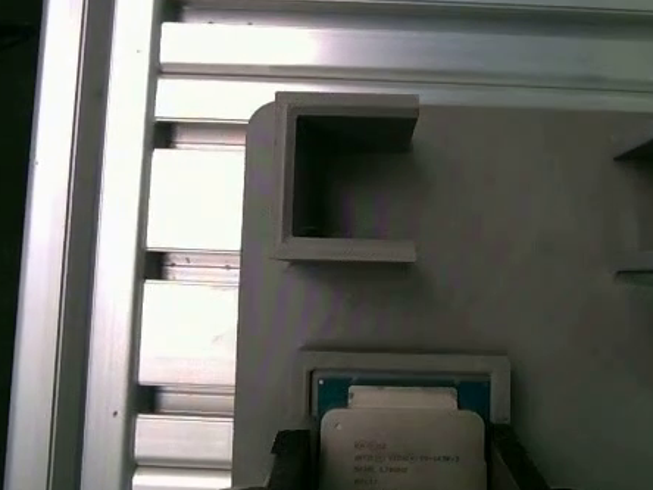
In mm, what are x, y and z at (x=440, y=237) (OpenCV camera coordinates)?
(33, -2, 168)

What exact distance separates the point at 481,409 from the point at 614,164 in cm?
8.1

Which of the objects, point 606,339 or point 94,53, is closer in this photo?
point 606,339

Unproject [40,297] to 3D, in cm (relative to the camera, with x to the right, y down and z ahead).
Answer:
(-8.6, 1.6, 18.1)

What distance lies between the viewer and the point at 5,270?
1.058 metres

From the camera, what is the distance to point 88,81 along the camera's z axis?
0.184 metres

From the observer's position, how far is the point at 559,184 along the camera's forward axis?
0.167 m

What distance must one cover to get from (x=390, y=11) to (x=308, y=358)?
0.109 meters

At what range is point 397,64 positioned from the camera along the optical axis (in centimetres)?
17.9

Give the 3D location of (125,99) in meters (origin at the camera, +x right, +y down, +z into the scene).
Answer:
(-0.062, -0.045, 0.183)

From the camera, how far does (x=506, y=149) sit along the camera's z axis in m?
0.168

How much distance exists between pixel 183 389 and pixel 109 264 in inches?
1.73

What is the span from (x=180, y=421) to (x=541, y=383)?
10.7 cm

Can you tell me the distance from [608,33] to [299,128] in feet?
0.362

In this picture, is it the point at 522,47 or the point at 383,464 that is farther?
the point at 522,47

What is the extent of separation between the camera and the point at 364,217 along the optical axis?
0.559ft

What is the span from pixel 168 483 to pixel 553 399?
0.380ft

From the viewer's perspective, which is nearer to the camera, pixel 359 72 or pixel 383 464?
pixel 383 464

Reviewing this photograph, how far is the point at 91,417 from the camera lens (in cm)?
18.0

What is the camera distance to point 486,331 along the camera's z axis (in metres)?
0.166

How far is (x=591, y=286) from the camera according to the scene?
0.165 metres
